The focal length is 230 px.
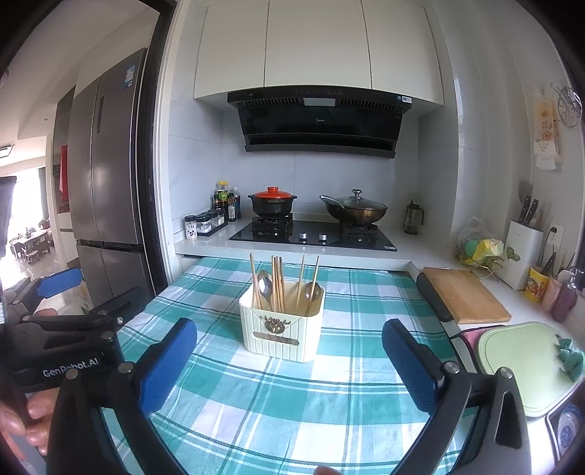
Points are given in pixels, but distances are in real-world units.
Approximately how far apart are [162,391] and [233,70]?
1246 millimetres

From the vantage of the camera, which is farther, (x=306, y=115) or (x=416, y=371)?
(x=306, y=115)

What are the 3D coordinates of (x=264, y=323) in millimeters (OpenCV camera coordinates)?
(-46, 139, 420)

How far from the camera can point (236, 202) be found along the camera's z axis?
137.8 centimetres

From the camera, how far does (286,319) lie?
15.88 inches

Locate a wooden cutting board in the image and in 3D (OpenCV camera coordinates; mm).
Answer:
[466,294], at (535, 127, 509)

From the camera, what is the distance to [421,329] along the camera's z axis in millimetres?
511

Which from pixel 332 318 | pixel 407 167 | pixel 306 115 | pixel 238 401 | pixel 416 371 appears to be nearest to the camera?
pixel 416 371

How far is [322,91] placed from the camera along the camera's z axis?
830mm

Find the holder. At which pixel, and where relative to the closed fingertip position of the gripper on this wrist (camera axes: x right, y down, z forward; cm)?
(280, 322), offset (-1.5, 9.4, 27.8)

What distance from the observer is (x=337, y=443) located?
257 mm

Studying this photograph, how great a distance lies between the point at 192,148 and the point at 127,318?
1140 mm

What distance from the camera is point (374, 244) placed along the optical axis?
98.7 cm

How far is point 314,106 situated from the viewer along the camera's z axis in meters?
1.001

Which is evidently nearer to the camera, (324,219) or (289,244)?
(289,244)

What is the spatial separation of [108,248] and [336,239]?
1.279m

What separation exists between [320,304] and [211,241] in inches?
28.52

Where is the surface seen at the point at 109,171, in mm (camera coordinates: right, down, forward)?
(-935, -420, 838)

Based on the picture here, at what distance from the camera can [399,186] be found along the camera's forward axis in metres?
1.251
